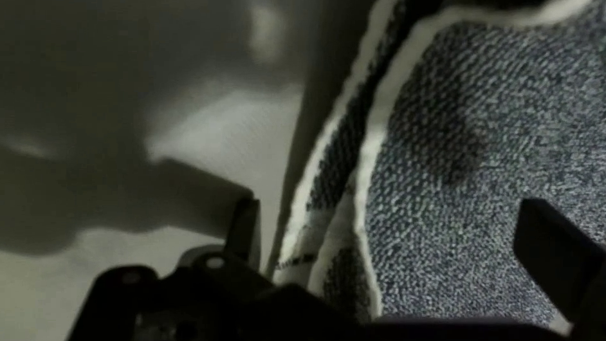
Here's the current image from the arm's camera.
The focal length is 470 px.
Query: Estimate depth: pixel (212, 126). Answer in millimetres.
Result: 136
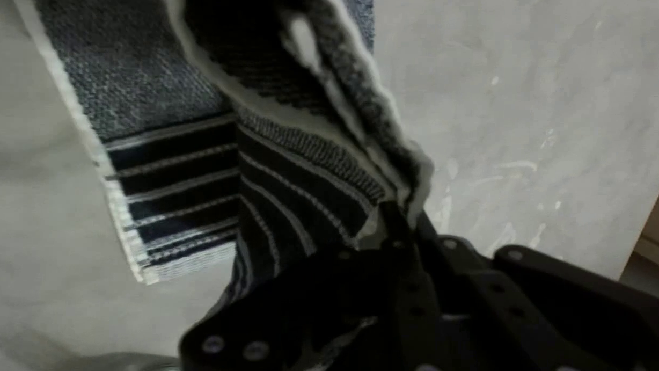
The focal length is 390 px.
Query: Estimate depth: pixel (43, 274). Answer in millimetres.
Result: 281
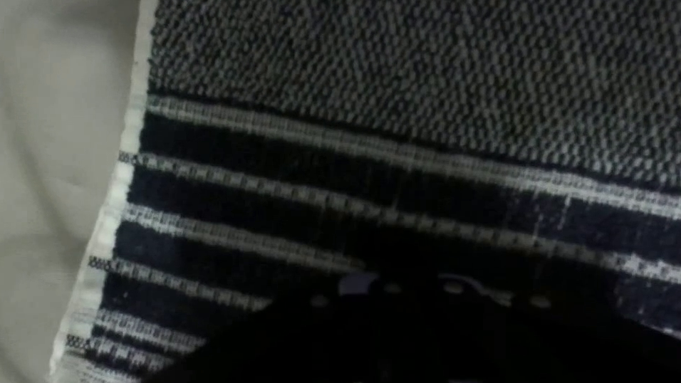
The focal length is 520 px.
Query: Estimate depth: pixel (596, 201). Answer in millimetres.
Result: 159
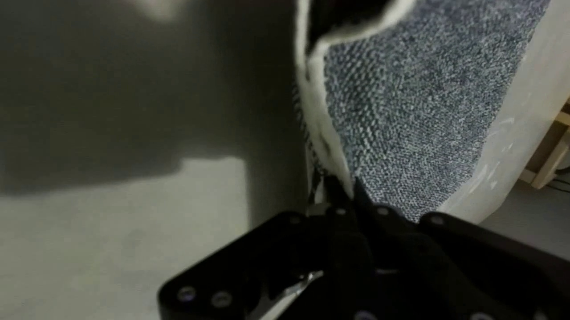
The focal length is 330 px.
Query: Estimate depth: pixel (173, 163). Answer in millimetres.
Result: 151
